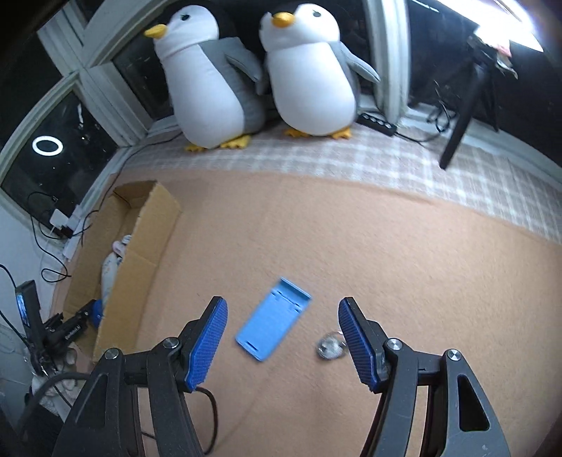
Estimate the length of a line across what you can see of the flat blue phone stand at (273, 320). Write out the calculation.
True size ≈ 3.7 cm
Opposite edges: (256, 307), (288, 331)
Apparent size = √((288 - 256)² + (331 - 307)²) = 40 px
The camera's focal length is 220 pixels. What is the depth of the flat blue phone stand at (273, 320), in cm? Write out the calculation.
Depth = focal length × true size / apparent size = 220 × 3.7 / 40 = 20.4 cm
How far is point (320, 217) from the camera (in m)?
0.23
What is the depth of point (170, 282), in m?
0.25
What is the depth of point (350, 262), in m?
0.20
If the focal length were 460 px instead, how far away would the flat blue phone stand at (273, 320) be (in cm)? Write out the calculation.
Depth = focal length × true size / apparent size = 460 × 3.7 / 40 = 42.5 cm
